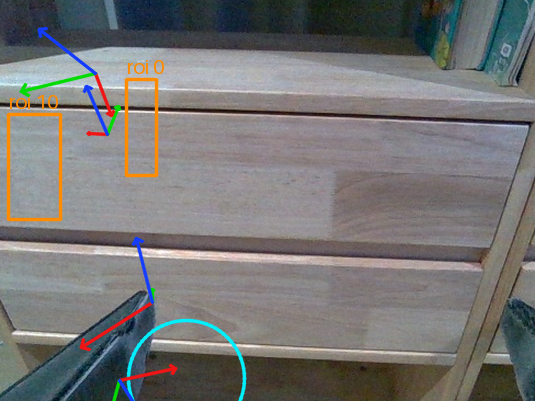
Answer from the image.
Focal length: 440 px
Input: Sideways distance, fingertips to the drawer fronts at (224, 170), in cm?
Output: left 6.8
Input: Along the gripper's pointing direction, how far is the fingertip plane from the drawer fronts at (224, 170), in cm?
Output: 30.5
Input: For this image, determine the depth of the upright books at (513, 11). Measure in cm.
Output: 39.5
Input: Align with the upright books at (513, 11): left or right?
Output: right
